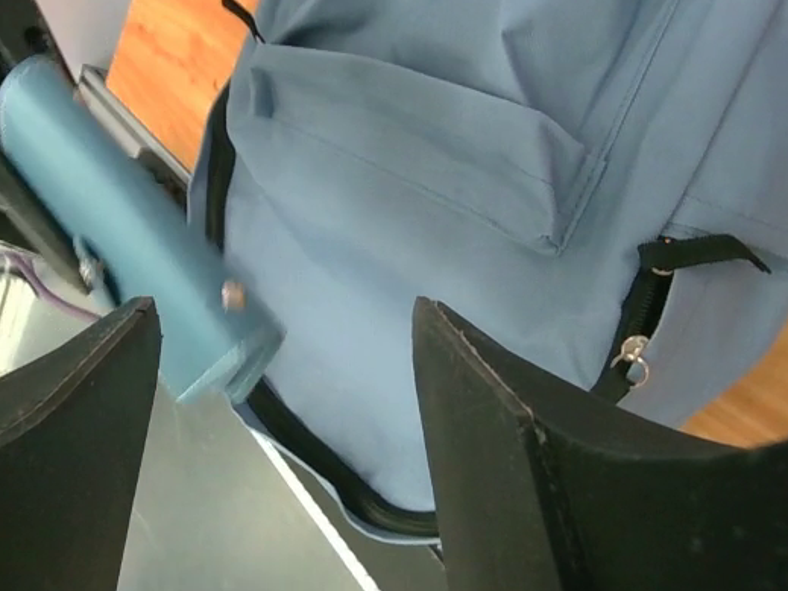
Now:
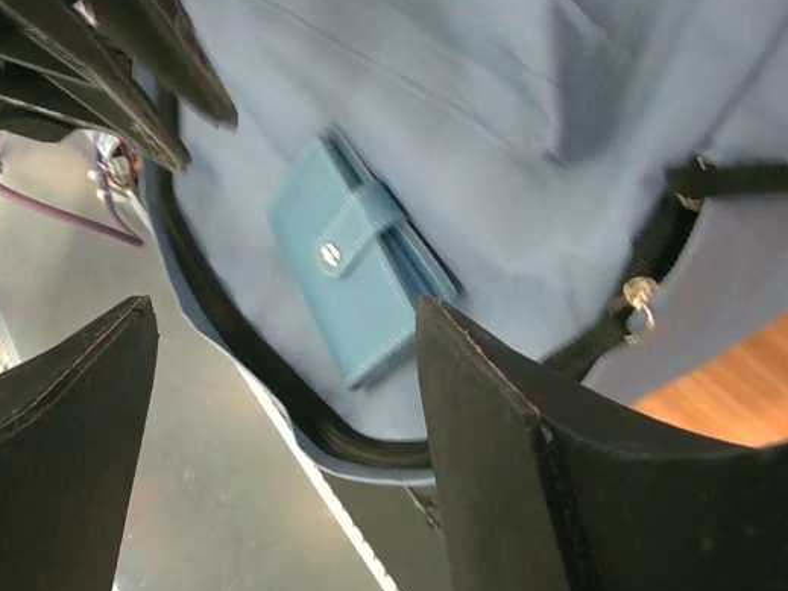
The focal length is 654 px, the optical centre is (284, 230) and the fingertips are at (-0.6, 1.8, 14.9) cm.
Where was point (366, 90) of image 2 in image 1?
[393, 203]
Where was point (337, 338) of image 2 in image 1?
[375, 422]
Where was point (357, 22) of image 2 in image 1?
[383, 146]
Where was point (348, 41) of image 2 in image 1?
[377, 162]
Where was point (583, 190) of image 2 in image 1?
[577, 269]
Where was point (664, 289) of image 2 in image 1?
[653, 344]
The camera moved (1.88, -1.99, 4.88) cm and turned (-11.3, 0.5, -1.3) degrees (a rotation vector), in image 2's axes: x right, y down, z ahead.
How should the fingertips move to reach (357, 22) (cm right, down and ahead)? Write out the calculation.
Match in image 1: (383, 146)
Lens distortion: small
Corrected for the turn = (383, 146) rotated by (11.3, -0.5, 1.3) degrees = (385, 12)
Disparity in x = 385 − 357 = 28 px
Pixels from centre = 385 − 284 = 101 px
Depth = (focal length × move right − pixels from centre × move ahead) ÷ disparity = (654 × 1.88 − 101 × 4.88) ÷ 28 = (1229.52 − 492.88) ÷ 28 = 736.64 ÷ 28 = 26.3 cm
Right of the camera = (x − centre x) × depth ÷ focal length = (357 − 284) × 26.3 ÷ 654 = 2.9 cm
Down from the camera = (y − centre y) × depth ÷ focal length = (22 − 230) × 26.3 ÷ 654 = -8.4 cm
Offset = (right, down, depth) − fingertips = (2.9, -8.4, 26.3) − (-0.6, 1.8, 14.9) = (3.5, -10.2, 11.4) cm
Between the fingers? no
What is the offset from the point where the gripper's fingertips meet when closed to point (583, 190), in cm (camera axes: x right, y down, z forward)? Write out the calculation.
Match in image 1: (577, 269)
Lens distortion: small
Corrected for the turn = (577, 269) rotated by (11.3, -0.5, 1.3) degrees = (573, 146)
Disparity in y = 146 − 190 = -44 px
Pixels from centre = 146 − 230 = -84 px
Depth = (focal length × move down − pixels from centre × move ahead) ÷ disparity = (654 × (-1.99) − (-84) × 4.88) ÷ (-44) = (-1301.46 − (-409.92)) ÷ (-44) = -891.54 ÷ (-44) = 20.3 cm
Right of the camera = (x − centre x) × depth ÷ focal length = (583 − 284) × 20.3 ÷ 654 = 9.3 cm
Down from the camera = (y − centre y) × depth ÷ focal length = (190 − 230) × 20.3 ÷ 654 = -1.2 cm
Offset = (right, down, depth) − fingertips = (9.3, -1.2, 20.3) − (-0.6, 1.8, 14.9) = (9.9, -3.0, 5.4) cm
Between the fingers? no
